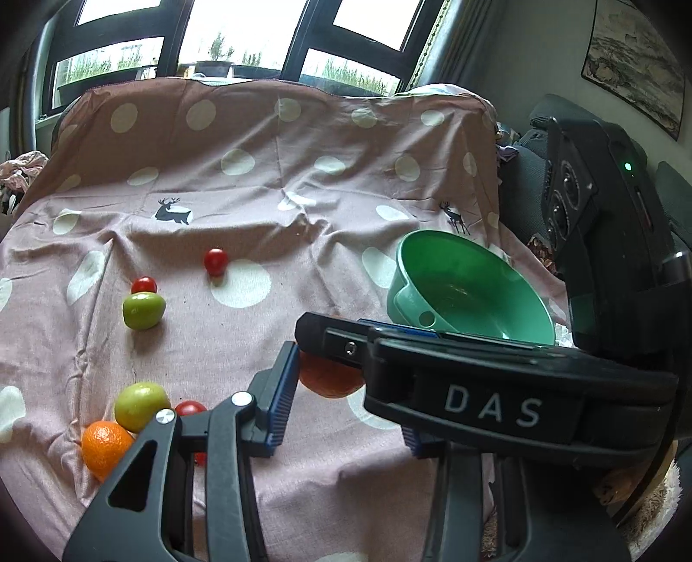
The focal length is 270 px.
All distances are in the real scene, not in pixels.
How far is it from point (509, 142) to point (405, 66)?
2.638 ft

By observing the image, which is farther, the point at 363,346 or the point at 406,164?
the point at 406,164

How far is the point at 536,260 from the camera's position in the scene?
0.572 m

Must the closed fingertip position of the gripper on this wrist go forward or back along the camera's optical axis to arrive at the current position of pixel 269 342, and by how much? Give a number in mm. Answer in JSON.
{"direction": "forward", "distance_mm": 93}

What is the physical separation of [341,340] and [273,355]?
0.461ft

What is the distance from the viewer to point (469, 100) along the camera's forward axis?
571 millimetres

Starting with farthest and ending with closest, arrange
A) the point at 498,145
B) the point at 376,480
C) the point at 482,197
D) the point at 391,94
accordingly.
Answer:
the point at 391,94 > the point at 498,145 > the point at 482,197 > the point at 376,480

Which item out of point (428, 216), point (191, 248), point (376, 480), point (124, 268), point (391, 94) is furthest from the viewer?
point (391, 94)

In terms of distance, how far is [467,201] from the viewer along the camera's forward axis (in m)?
0.604

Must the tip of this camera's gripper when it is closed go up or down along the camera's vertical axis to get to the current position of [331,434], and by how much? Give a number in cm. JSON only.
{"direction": "down", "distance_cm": 7.7}

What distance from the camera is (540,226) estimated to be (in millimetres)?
603

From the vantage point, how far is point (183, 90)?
36.4 cm

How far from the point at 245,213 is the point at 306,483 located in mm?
344

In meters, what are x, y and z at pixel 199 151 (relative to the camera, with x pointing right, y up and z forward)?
(-0.292, 0.261, 0.419)

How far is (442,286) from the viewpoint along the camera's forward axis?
13.54 inches

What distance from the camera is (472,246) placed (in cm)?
32.5

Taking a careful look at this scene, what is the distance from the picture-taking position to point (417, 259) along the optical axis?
0.315m

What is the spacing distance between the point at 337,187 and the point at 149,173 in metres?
0.383

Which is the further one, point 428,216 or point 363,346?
point 428,216

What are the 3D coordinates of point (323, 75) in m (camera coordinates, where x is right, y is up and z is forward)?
(-0.117, 1.043, 1.027)

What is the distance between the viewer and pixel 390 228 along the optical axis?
0.415m

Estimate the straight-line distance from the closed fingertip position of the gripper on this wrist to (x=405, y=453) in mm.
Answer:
86

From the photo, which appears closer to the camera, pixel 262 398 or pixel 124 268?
pixel 262 398

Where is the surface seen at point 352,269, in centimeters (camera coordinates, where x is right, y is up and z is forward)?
(0.6, 1.4, 28.4)

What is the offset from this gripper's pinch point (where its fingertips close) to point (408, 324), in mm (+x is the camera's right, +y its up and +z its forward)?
(49, 2, 75)

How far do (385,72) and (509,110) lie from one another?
26.94 inches

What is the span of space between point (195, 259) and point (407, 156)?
539 mm
